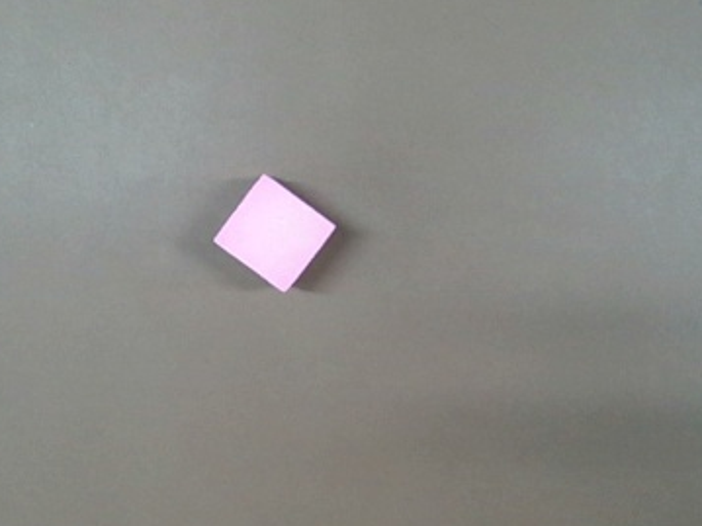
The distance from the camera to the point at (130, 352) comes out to 0.598 m.
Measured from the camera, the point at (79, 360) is 0.598 m away.
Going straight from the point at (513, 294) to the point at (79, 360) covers 0.351 m.
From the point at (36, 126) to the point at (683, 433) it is 0.569 m.
